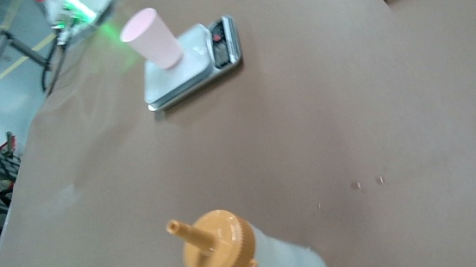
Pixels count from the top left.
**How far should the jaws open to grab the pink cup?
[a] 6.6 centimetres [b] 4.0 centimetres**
a

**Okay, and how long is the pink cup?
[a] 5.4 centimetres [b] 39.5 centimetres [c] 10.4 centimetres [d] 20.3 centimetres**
c

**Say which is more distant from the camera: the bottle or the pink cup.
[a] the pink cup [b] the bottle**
a

